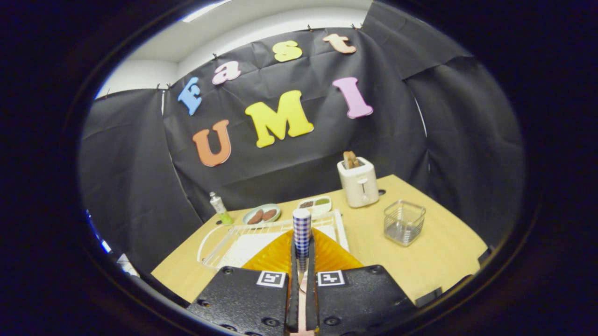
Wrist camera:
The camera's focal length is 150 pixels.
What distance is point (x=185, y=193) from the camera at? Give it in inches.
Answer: Approximately 34.5 in.
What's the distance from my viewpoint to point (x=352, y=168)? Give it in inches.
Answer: Approximately 23.5 in.
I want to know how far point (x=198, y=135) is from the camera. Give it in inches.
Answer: Approximately 32.3 in.
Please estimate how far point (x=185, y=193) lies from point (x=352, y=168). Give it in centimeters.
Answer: Approximately 115.7 cm.
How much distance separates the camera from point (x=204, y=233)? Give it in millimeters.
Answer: Approximately 610 mm.
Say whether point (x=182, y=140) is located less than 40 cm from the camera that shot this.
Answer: No.
